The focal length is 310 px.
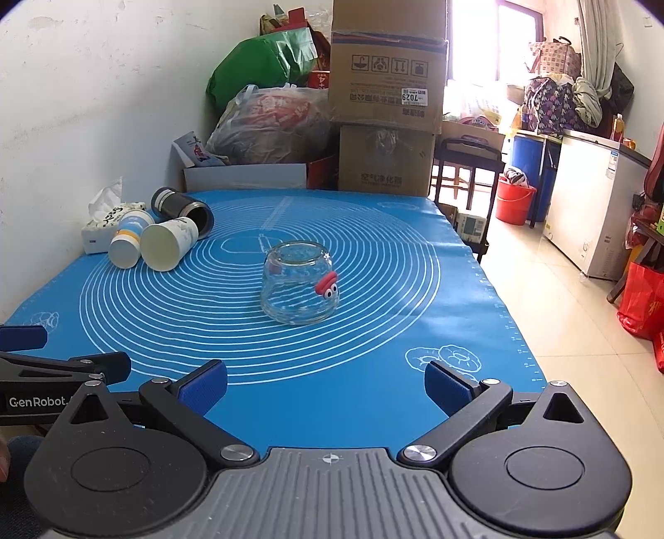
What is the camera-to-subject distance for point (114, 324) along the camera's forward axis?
283mm

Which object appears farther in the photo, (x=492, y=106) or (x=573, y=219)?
(x=573, y=219)

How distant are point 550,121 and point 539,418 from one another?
242.7 cm

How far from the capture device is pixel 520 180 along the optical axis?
1925mm

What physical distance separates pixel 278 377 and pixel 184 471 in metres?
0.194

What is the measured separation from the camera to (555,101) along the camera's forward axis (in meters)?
1.442

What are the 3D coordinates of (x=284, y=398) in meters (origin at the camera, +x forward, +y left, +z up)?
(0.221, 0.036, -0.080)

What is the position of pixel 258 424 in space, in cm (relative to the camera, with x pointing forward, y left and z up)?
(20.0, 5.2, -9.3)

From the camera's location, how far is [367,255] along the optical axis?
1.418ft

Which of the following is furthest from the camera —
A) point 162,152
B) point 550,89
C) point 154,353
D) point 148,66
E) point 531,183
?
point 531,183

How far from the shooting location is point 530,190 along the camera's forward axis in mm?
1884

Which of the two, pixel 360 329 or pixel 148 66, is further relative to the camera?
pixel 148 66

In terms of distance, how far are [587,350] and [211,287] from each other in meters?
1.290

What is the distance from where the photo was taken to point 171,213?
46.8 cm

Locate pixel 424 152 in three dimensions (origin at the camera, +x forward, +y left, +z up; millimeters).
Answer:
(705, -231, 351)

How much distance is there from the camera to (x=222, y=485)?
4.6 centimetres

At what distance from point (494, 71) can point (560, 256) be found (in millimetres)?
2028

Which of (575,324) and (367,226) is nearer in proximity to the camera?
(367,226)

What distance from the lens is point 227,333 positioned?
283 millimetres

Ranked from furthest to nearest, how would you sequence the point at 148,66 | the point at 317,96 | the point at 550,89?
the point at 550,89 → the point at 317,96 → the point at 148,66

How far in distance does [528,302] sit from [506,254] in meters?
0.504

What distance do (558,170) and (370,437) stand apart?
2.387m

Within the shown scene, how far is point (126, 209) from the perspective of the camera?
46.9cm
